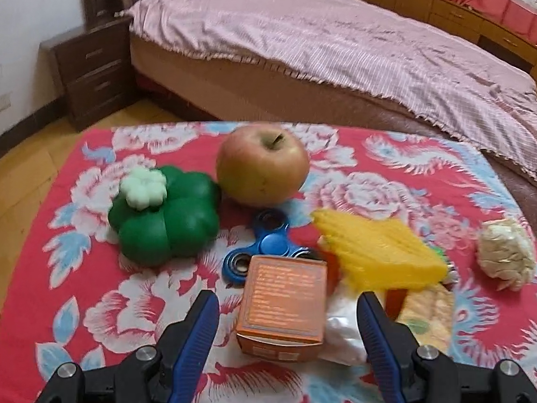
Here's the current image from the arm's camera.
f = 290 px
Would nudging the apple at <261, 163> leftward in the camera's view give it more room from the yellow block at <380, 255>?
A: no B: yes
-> B
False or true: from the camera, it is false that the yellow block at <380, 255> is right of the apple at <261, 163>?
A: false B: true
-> A
